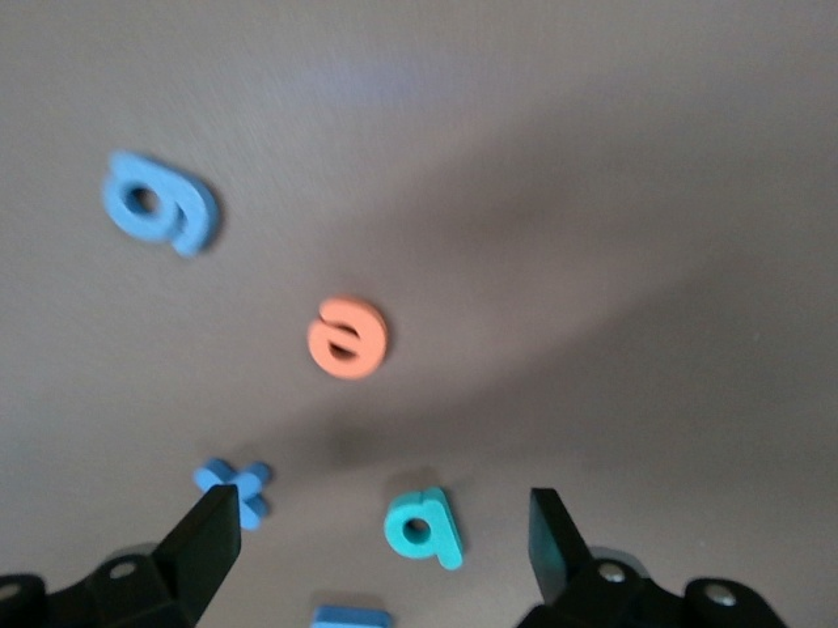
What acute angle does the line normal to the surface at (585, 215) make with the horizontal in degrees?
90
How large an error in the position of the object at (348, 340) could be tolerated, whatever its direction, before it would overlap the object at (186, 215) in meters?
0.04
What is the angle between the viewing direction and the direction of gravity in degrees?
16
